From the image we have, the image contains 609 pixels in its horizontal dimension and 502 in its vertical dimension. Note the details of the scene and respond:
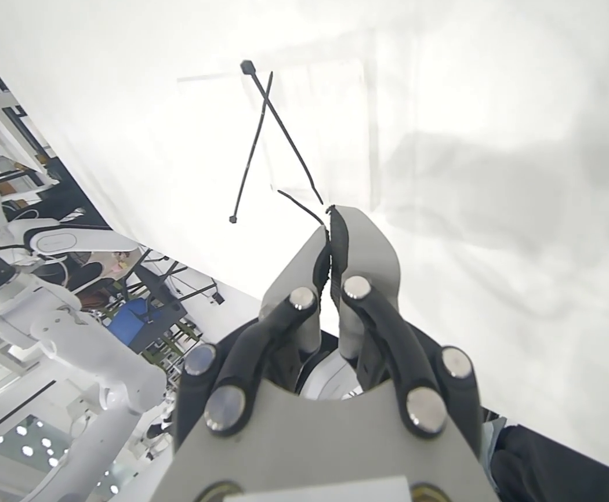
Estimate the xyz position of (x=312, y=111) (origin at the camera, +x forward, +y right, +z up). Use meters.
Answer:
(0.151, 0.007, 0.084)

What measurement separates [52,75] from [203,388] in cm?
48.8

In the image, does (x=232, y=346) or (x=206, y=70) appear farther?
(x=206, y=70)

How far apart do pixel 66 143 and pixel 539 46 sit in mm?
657

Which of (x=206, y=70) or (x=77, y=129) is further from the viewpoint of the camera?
(x=77, y=129)

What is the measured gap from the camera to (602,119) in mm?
77

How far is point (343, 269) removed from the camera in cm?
10.3

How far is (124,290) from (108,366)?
2476mm

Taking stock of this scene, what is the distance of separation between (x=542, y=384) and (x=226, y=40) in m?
0.300

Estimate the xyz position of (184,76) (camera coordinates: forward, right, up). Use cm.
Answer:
(20.3, -9.0, 13.6)

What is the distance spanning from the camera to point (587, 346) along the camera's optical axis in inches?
5.03

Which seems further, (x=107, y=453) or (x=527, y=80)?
(x=107, y=453)

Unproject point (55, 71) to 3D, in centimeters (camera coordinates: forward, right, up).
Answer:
(34.1, -30.5, 22.5)

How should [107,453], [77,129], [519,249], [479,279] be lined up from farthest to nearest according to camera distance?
[107,453] > [77,129] > [479,279] > [519,249]

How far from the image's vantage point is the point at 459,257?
147 millimetres

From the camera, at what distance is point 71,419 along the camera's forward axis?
4.808m

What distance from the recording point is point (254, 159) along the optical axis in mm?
211

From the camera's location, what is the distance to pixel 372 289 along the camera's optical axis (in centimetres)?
8.5

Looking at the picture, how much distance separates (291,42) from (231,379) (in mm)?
158

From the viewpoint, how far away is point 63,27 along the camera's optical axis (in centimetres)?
26.9

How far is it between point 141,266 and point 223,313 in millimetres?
1044

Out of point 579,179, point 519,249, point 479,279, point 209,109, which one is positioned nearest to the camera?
point 579,179

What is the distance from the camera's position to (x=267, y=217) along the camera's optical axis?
0.246 metres
